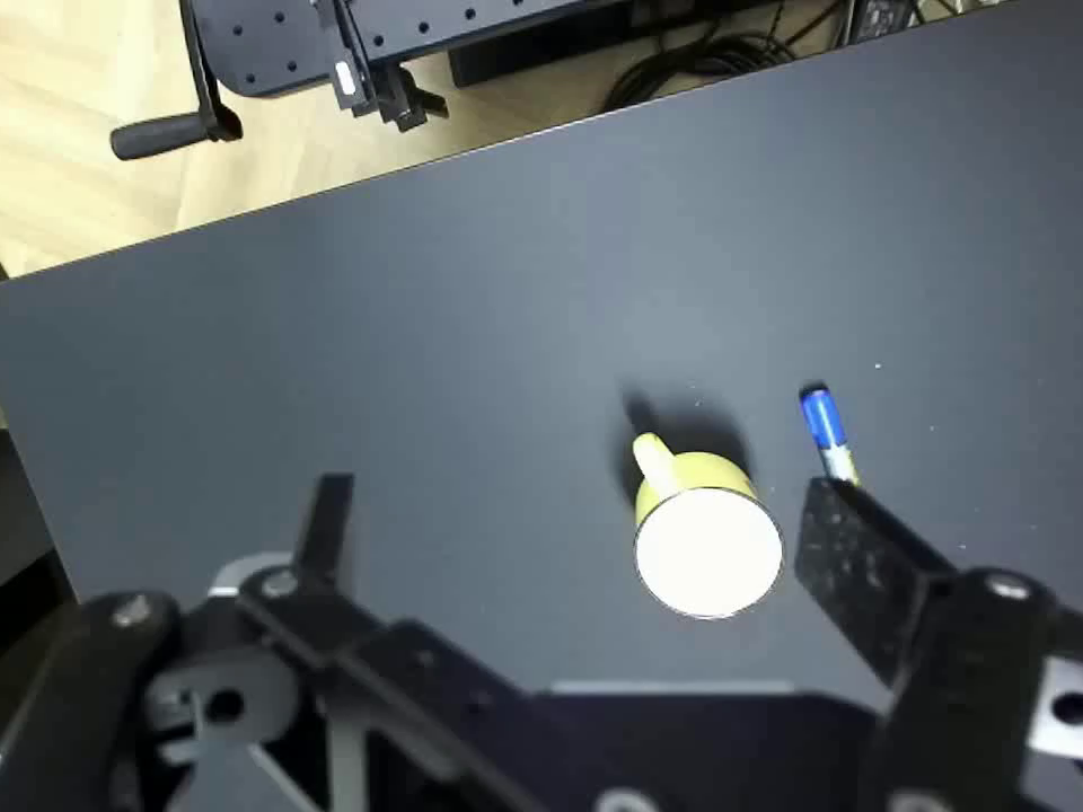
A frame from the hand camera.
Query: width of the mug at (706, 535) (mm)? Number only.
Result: 87
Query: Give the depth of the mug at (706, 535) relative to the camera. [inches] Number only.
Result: 21.1
